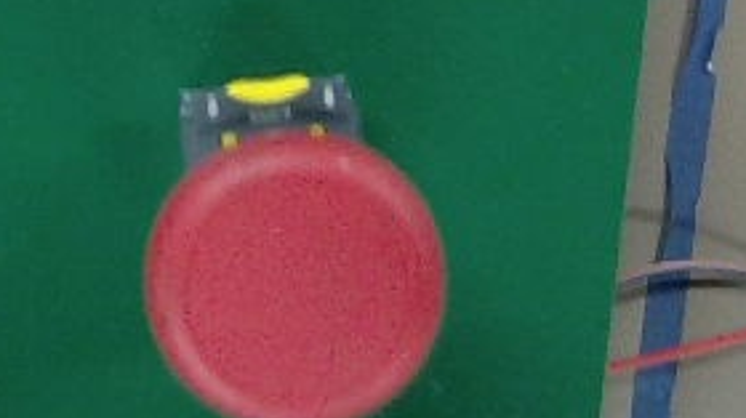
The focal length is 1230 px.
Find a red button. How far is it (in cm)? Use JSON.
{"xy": [294, 275], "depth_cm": 17.1}
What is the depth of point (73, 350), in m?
0.229
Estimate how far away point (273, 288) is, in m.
0.171
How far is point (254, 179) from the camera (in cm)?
17.0
